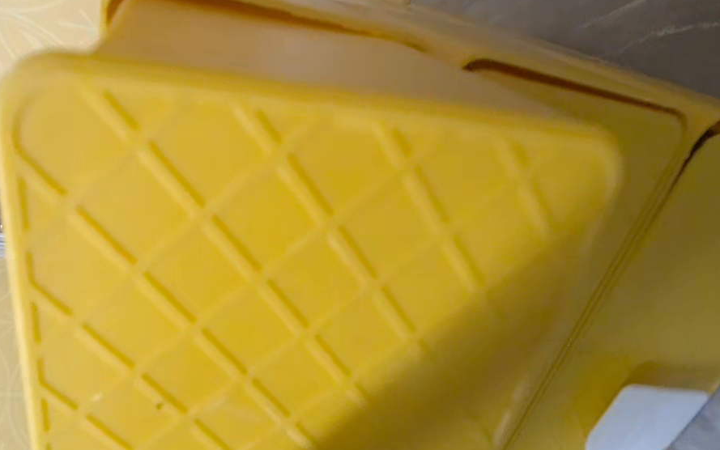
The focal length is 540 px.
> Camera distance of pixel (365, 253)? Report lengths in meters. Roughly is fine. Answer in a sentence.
Seen from the camera, pixel (365, 253) lies at a depth of 0.07 meters.
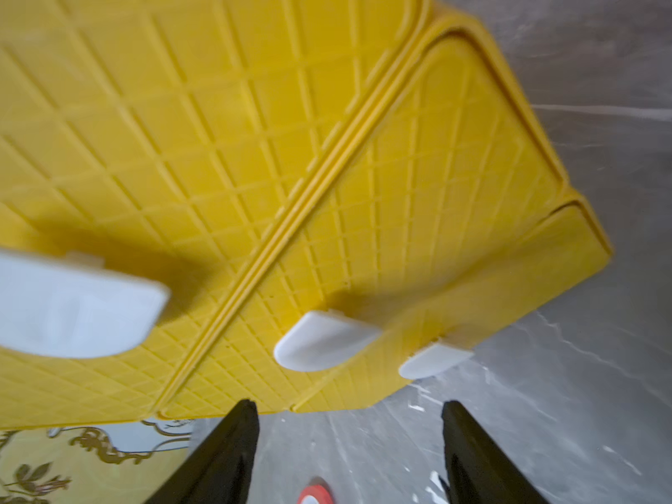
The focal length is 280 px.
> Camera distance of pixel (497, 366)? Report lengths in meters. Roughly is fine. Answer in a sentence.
Seen from the camera, pixel (497, 366) lies at a depth of 0.16 meters.
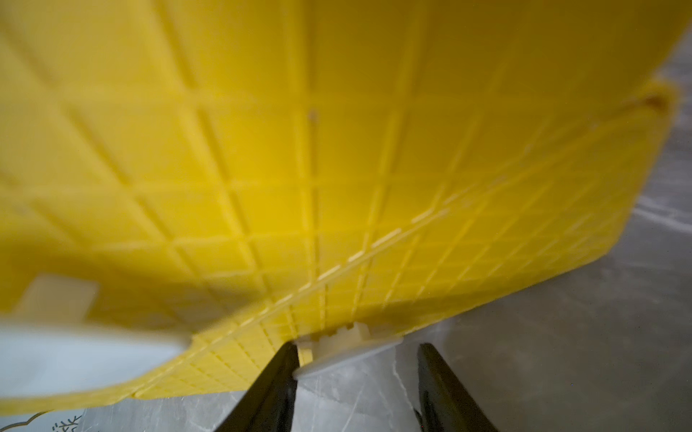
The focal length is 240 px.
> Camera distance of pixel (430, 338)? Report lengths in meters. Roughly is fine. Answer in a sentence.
Seen from the camera, pixel (430, 338) lies at a depth of 0.11 meters.
